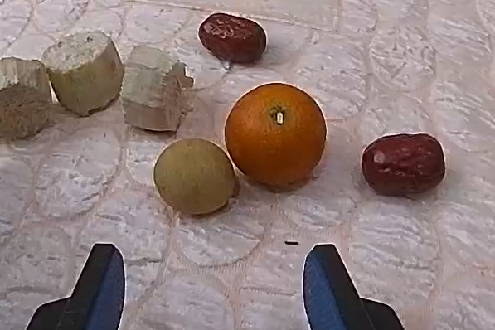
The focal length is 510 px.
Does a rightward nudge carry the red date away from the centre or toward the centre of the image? away from the centre
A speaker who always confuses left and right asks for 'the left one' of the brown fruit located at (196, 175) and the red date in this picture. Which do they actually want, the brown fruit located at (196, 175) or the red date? the red date
